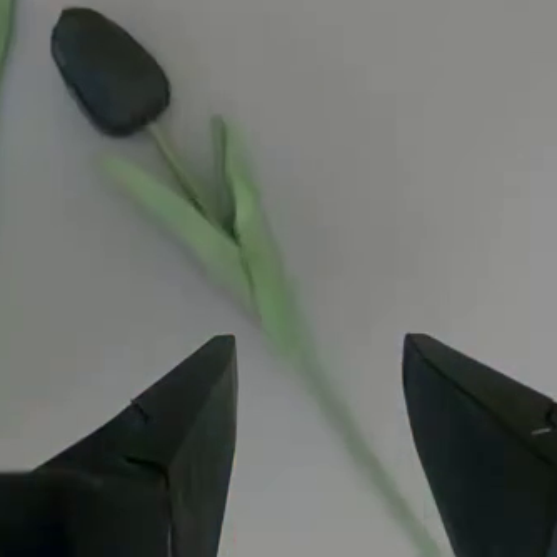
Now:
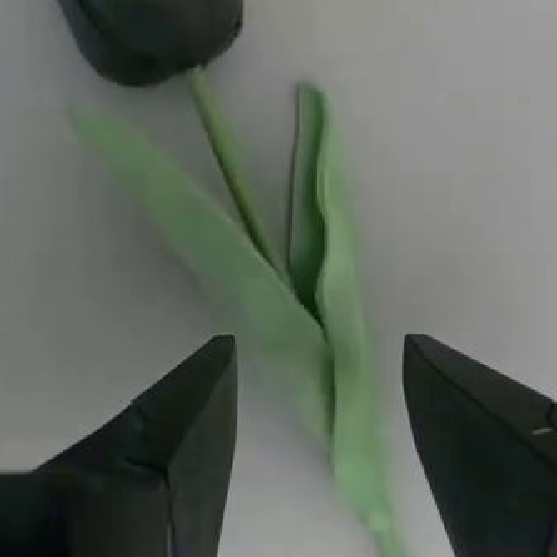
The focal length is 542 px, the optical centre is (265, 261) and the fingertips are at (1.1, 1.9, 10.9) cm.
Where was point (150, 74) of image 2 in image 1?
[126, 131]
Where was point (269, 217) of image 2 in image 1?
[207, 196]
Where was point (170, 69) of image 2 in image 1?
[136, 126]
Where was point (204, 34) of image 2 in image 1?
[149, 107]
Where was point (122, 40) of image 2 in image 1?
[106, 119]
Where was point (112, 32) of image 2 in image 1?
[99, 116]
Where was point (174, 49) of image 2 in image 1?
[135, 118]
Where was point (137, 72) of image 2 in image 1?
[118, 132]
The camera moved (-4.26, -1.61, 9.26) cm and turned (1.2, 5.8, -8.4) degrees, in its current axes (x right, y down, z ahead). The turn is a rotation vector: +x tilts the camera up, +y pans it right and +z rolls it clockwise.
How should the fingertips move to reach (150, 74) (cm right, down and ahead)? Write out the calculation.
In image 1: (126, 131)
Lens distortion: small
Without the rotation = (126, 131) rotated by (-1.2, -5.8, 8.4) degrees = (87, 116)
Disparity in x = 87 - 150 = -63 px
Pixels from centre = 87 - 265 = -178 px
Depth = (focal length · move right - pixels from centre · move ahead) / disparity = (542 · (-4.26) - (-178) · 9.26) / (-63) = (-2308.92 - (-1648.28)) / (-63) = -660.64 / (-63) = 10.5 cm
Right of the camera = (x - centre x) · depth / focal length = (150 - 265) · 10.5 / 542 = -2.2 cm
Down from the camera = (y - centre y) · depth / focal length = (74 - 261) · 10.5 / 542 = -3.6 cm
Offset = (right, down, depth) - fingertips = (-2.2, -3.6, 10.5) - (1.1, 1.9, 10.9) = (-3.3, -5.5, -0.4) cm
Is that point where the fingertips would close? no
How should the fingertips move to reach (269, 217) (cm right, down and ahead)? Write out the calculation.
In image 1: (207, 196)
Lens distortion: small
Without the rotation = (207, 196) rotated by (-1.2, -5.8, 8.4) degrees = (161, 195)
Disparity in x = 161 - 269 = -108 px
Pixels from centre = 161 - 265 = -104 px
Depth = (focal length · move right - pixels from centre · move ahead) / disparity = (542 · (-4.26) - (-104) · 9.26) / (-108) = (-2308.92 - (-963.04)) / (-108) = -1345.88 / (-108) = 12.5 cm
Right of the camera = (x - centre x) · depth / focal length = (269 - 265) · 12.5 / 542 = 0.1 cm
Down from the camera = (y - centre y) · depth / focal length = (217 - 261) · 12.5 / 542 = -1.0 cm
Offset = (right, down, depth) - fingertips = (0.1, -1.0, 12.5) - (1.1, 1.9, 10.9) = (-1.0, -2.9, 1.6) cm
Is that point where the fingertips would close? no
